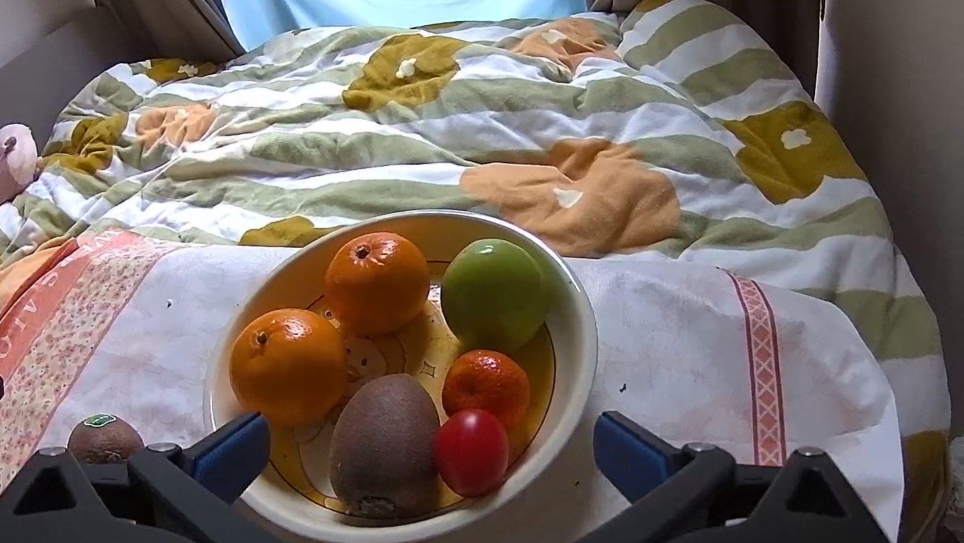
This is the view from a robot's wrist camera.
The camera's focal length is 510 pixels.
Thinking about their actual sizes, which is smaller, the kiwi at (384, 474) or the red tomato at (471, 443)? the red tomato
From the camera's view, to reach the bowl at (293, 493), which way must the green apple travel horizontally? left
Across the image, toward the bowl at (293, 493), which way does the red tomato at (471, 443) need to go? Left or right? left
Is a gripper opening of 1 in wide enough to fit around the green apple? nope
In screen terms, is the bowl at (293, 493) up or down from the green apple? down
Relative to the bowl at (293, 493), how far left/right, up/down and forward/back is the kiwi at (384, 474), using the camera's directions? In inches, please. right: 1.8 in, up: 0.9 in and back: 1.2 in
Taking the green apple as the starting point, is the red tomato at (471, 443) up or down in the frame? down
